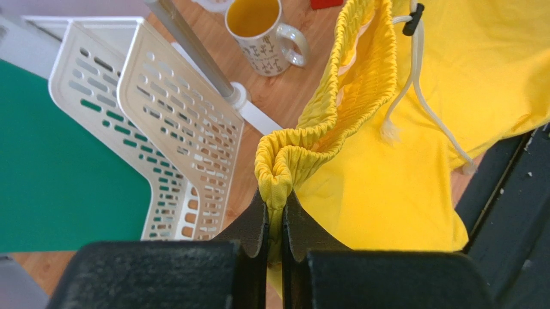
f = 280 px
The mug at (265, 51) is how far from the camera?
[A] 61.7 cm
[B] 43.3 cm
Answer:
[B]
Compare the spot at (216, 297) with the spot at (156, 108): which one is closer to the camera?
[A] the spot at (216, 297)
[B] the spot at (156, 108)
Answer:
[A]
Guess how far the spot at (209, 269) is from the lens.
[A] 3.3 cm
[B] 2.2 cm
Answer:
[A]
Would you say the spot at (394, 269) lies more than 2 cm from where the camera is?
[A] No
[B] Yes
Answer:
[B]
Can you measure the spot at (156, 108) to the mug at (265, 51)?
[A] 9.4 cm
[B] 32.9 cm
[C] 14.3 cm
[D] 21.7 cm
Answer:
[D]
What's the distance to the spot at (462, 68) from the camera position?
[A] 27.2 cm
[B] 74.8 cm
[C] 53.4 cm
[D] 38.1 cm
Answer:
[D]
